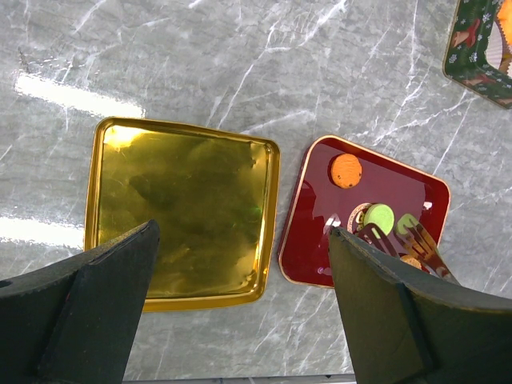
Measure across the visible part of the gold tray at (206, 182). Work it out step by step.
True span ≈ 18.2 cm
Edge pixels: (86, 209), (273, 228)
Span in the image = √((273 - 86)² + (228 - 209)²) = 188 px
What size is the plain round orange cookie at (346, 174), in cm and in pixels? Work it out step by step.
True span ≈ 4.0 cm
Edge pixels: (346, 154), (346, 188)
Span in the image = 188 - 154 = 34 px
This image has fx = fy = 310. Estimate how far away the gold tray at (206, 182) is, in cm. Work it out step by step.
Distance from the camera = focal length · true span / span in the image = 310 · 18.2 / 188 = 30.0 cm
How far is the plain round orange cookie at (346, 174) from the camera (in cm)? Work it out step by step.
Distance from the camera = focal length · true span / span in the image = 310 · 4.0 / 34 = 36.5 cm
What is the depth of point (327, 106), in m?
0.359
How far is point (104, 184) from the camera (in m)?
0.277
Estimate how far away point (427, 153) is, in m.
0.429
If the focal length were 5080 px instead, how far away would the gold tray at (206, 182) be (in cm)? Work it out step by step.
Distance from the camera = focal length · true span / span in the image = 5080 · 18.2 / 188 = 491.8 cm
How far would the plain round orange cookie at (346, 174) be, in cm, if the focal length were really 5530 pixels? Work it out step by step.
Distance from the camera = focal length · true span / span in the image = 5530 · 4.0 / 34 = 650.6 cm
